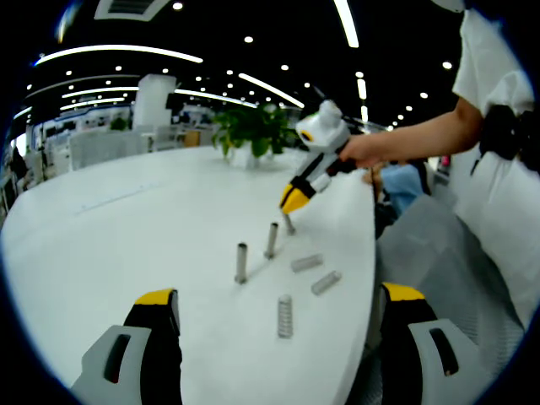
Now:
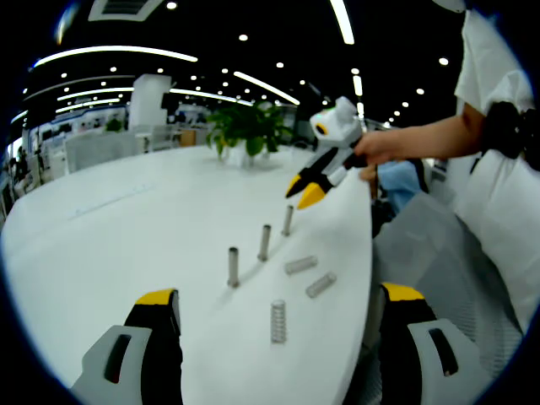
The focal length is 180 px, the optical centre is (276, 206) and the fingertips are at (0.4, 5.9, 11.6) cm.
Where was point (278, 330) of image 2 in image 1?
[284, 325]
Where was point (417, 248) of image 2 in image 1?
[419, 249]
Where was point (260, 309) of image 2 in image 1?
[266, 305]
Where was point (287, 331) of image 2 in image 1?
[293, 326]
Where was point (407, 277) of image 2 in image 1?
[409, 277]
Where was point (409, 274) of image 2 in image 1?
[412, 274]
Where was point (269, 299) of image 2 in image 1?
[276, 294]
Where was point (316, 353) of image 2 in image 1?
[322, 348]
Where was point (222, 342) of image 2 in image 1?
[228, 336]
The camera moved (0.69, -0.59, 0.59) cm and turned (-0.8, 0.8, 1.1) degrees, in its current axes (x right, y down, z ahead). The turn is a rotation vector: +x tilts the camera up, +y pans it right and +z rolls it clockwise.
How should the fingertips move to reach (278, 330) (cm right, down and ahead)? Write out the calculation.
Same point in image 1: (284, 325)
Lens distortion: too large to triangulate
Estimated depth ≈ 16.0 cm
Right of the camera ≈ 0.2 cm
Down from the camera ≈ 13.3 cm
From the fingertips = (right, down, depth) - fingertips = (0.2, 13.3, 16.0) - (0.4, 5.9, 11.6) = (-0.2, 7.4, 4.4) cm
If I closed now, would that point be between the fingertips? no
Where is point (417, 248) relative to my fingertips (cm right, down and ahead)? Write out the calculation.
Same point in image 1: (419, 249)
Lens distortion: too large to triangulate
Estimated depth ≈ 23.1 cm
Right of the camera ≈ 24.2 cm
Down from the camera ≈ 7.2 cm
From the fingertips = (right, down, depth) - fingertips = (24.2, 7.2, 23.1) - (0.4, 5.9, 11.6) = (23.8, 1.3, 11.5) cm
If I closed now, would that point be between the fingertips? no
